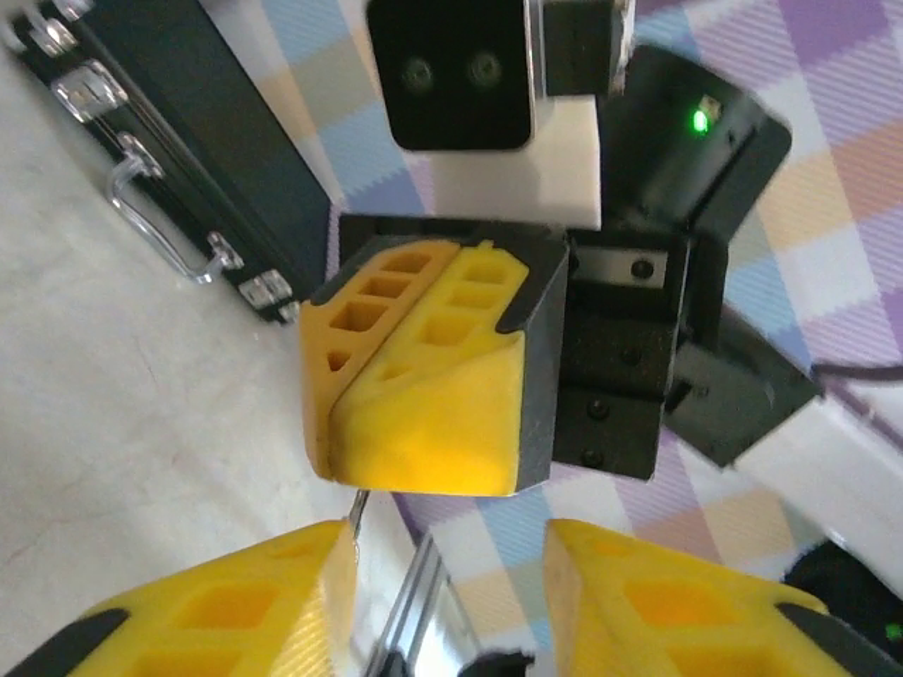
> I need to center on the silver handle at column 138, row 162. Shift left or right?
left
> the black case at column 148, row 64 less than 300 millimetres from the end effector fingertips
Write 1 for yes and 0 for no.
0
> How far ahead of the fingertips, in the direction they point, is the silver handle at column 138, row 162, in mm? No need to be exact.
349
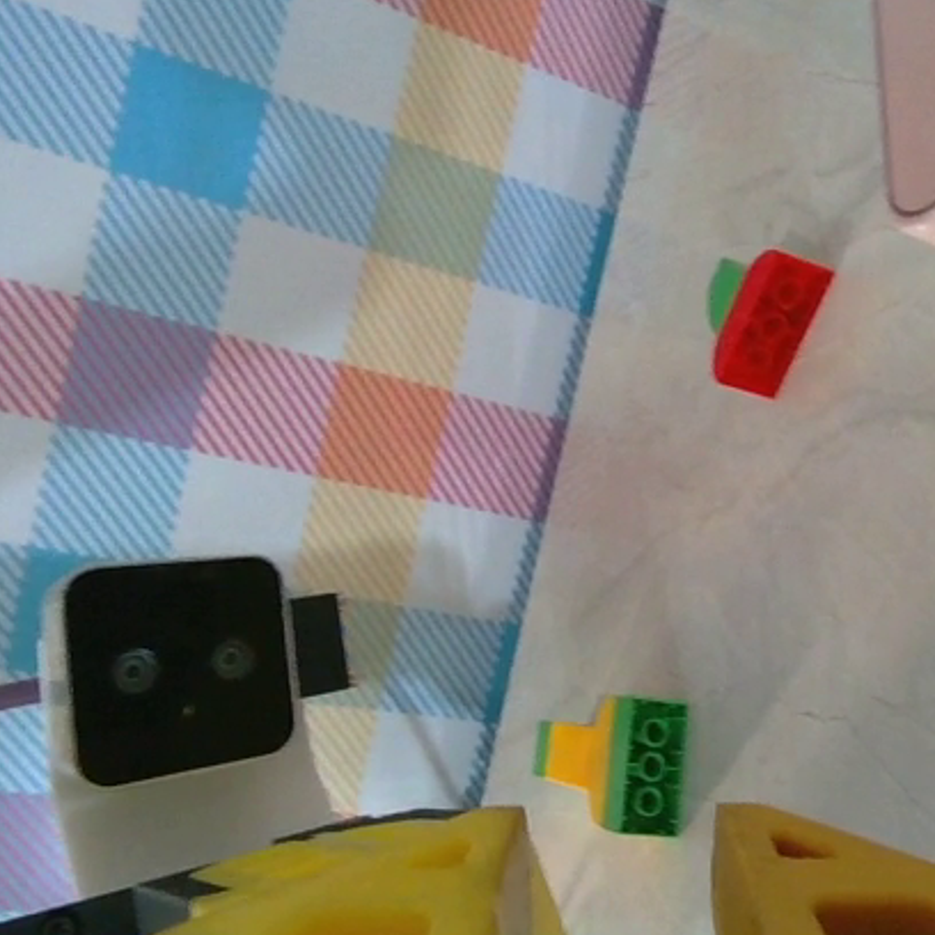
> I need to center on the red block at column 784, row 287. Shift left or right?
right
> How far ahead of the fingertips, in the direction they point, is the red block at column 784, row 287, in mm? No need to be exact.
336
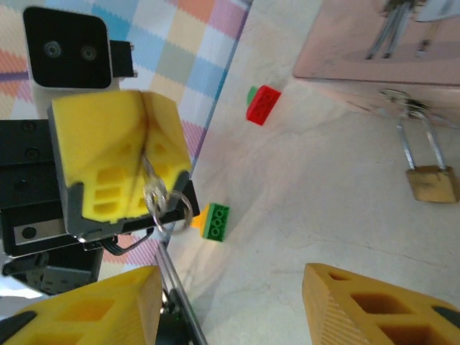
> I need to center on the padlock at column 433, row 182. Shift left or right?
right
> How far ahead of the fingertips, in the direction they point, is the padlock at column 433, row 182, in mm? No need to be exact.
113
